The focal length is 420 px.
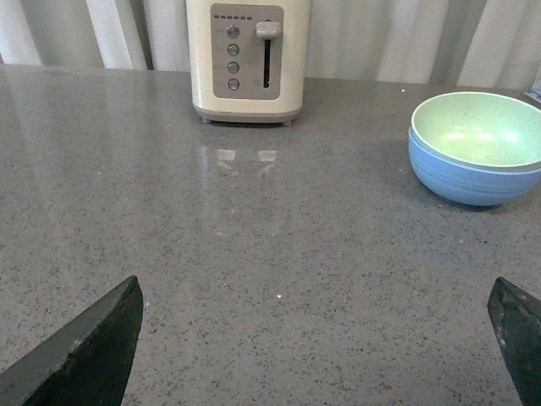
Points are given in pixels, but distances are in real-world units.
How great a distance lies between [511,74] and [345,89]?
1.063ft

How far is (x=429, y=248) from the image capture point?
0.359m

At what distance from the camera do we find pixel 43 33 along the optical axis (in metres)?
0.759

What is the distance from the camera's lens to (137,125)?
56.0 centimetres

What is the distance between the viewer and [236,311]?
0.288 meters

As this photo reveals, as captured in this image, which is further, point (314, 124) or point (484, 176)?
point (314, 124)

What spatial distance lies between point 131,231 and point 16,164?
197mm

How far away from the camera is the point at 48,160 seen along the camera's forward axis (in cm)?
47.1

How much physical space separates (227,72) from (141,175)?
17.0cm

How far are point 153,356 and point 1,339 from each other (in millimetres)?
97

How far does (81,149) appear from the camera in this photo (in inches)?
19.47

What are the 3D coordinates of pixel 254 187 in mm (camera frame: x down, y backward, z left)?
(-16, -438, 16)

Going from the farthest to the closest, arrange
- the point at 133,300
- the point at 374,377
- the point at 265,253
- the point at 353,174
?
1. the point at 353,174
2. the point at 265,253
3. the point at 374,377
4. the point at 133,300

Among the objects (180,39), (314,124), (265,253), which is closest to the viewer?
(265,253)

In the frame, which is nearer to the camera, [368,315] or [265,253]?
[368,315]

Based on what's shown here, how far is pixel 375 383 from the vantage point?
0.243 m

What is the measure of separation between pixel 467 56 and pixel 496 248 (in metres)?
0.523

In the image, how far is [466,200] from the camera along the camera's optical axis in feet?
1.319

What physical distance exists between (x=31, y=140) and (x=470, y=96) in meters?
0.517

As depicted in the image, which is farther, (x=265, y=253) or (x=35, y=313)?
(x=265, y=253)

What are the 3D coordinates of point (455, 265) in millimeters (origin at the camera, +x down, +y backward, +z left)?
(52, -341, -152)

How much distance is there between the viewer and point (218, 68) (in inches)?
20.14

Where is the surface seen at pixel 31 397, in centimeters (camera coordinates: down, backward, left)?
(2.9, -6.3, 3.6)
